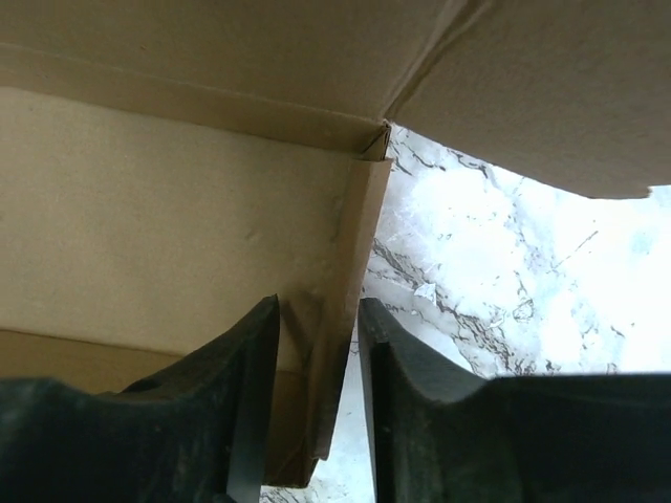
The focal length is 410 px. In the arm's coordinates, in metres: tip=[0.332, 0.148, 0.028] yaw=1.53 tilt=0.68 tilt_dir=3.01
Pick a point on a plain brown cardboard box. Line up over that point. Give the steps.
Plain brown cardboard box: at (152, 222)
Spot straight below the gripper: (318, 304)
Gap right in the picture ≈ -0.060 m
Gap up in the picture ≈ 0.029 m
Picture right, in the arm's axes = (cos(yaw), sin(yaw)) = (cos(1.53), sin(1.53)) = (0.041, 0.999)
Picture up, in the arm's axes = (-sin(yaw), cos(yaw)) = (-0.999, 0.041)
Move = gap right × picture right + gap up × picture up = -0.060 × (0.041, 0.999) + 0.029 × (-0.999, 0.041) = (-0.031, -0.059) m
Target = tip + move = (0.332, 0.148) + (-0.031, -0.059) = (0.301, 0.089) m
Distance to move = √((-0.031)² + (-0.059)²) = 0.067 m
Lined up before moving (within 0.02 m)? 0.067 ≥ 0.02, so no
